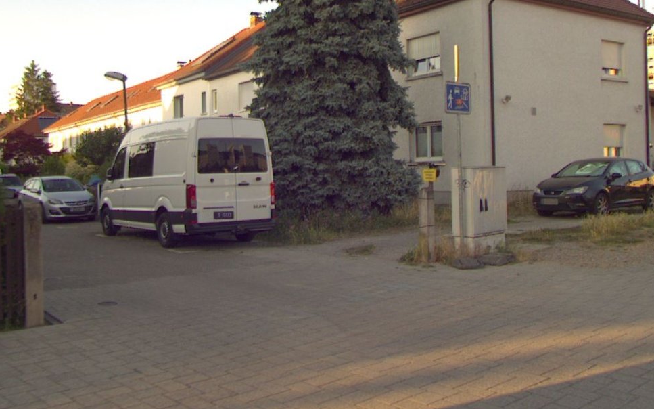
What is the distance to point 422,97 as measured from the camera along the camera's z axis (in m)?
20.8

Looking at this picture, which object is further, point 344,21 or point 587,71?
point 587,71

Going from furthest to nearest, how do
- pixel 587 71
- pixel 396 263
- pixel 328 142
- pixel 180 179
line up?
pixel 587 71 > pixel 328 142 > pixel 180 179 > pixel 396 263

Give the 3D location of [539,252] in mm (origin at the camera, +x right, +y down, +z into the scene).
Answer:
(3479, 753, 11608)

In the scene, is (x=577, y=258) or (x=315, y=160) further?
(x=315, y=160)

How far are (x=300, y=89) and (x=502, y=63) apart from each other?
6559mm

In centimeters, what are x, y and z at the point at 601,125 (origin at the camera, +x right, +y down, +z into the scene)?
(869, -245, 2229)

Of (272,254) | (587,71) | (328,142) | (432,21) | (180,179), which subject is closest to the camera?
(272,254)

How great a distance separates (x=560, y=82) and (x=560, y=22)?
1760mm

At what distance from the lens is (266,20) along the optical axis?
16846 millimetres

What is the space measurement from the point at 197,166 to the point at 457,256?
4.99 metres

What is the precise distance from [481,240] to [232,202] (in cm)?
462

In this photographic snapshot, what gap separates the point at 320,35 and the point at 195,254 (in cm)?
665

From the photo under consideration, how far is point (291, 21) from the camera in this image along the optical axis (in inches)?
644

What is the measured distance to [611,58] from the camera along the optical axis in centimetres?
2277

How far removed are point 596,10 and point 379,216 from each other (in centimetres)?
1138

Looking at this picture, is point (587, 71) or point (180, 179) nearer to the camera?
point (180, 179)

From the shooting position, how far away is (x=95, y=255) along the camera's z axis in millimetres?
11854

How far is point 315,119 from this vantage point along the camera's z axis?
15994 millimetres

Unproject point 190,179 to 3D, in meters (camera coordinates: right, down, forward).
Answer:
(-2.58, -0.45, 12.45)

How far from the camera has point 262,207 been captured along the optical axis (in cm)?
1324

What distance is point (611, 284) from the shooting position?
343 inches

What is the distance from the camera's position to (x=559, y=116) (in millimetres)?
20891
